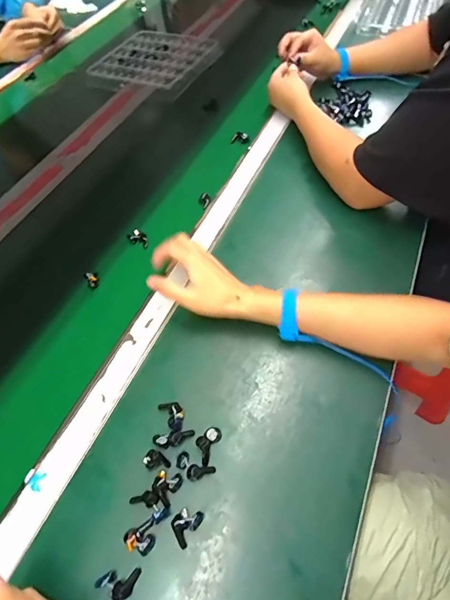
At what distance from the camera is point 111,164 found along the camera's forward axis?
86.8 cm

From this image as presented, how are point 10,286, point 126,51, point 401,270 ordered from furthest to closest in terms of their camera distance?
point 126,51, point 10,286, point 401,270

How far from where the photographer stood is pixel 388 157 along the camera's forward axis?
1.763 feet

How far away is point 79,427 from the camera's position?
1.495 feet

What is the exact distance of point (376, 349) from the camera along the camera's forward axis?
0.455 meters

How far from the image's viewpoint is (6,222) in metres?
0.725

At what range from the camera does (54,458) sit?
0.438 m

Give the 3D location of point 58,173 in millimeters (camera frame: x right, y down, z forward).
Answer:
(-344, -261, 784)

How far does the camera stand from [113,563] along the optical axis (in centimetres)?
38.0

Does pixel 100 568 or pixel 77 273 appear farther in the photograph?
pixel 77 273

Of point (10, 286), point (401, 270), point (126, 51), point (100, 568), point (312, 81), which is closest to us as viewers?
point (100, 568)

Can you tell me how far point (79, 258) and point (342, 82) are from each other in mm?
703

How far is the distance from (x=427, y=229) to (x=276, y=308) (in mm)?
302

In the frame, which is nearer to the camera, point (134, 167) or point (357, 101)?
point (357, 101)

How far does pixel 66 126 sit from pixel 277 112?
3.414 ft

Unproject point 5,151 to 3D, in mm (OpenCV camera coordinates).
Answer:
(-818, -552, 1416)

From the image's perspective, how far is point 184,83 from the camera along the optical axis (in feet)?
2.865

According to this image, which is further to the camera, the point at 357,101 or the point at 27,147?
the point at 27,147

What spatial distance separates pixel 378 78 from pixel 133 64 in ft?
1.893

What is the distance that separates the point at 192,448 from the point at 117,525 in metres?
0.108

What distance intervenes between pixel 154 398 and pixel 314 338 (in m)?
0.212

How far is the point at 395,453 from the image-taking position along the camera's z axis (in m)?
1.196

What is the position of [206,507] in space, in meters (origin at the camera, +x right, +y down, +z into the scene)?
(-0.020, 0.219, 0.399)
